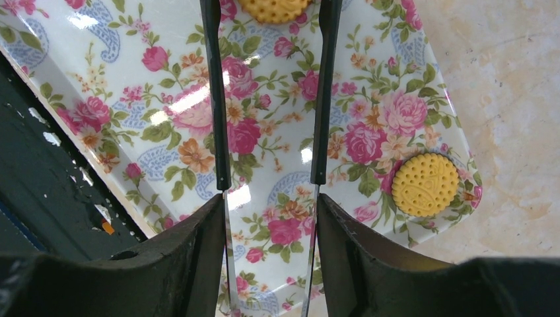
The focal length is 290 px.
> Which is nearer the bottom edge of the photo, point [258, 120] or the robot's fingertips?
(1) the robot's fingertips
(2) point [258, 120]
1
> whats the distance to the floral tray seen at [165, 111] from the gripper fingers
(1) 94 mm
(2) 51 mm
1
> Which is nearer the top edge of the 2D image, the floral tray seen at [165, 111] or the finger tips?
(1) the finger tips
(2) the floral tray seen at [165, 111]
2
